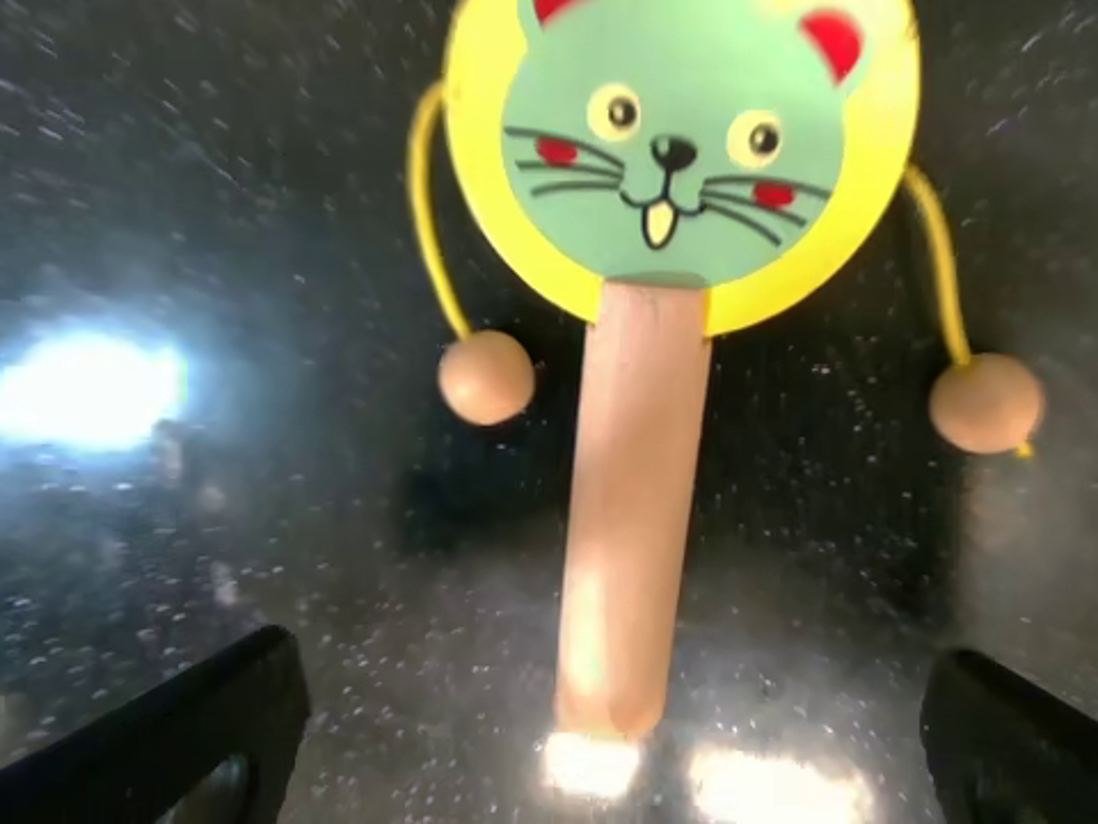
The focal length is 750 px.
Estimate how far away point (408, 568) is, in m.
0.106
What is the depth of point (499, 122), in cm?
7.1
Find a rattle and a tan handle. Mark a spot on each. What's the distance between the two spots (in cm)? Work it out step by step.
Rattle: at (680, 133), depth ≈ 7.1 cm
Tan handle: at (643, 365), depth ≈ 7.7 cm
Difference in the image plane ≈ 2.2 cm
Depth difference = 7.7 − 7.1 = 0.6 cm
Straight-line distance = √(difference in the image plane² + depth difference²) = √(2.2² + 0.6²) = 2.3 cm
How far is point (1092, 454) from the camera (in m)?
0.093
